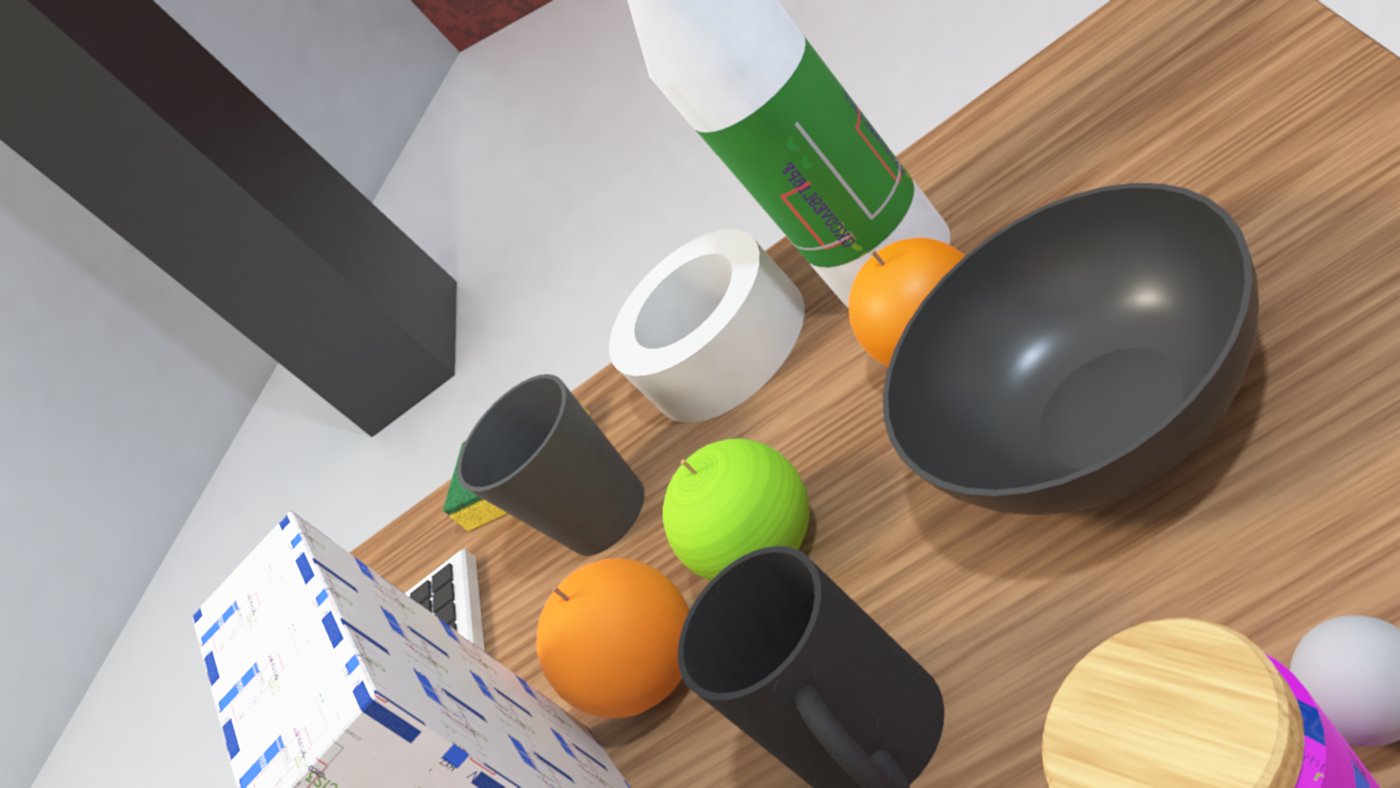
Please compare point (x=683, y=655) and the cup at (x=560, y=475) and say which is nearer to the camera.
Point (x=683, y=655) sits closer.

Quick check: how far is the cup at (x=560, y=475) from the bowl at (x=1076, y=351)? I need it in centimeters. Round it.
~29 centimetres

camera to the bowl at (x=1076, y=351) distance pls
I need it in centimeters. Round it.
Close to 66 centimetres.

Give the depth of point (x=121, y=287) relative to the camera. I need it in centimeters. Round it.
I'd estimate 317 centimetres.

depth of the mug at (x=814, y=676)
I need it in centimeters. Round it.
It's 53 centimetres away.

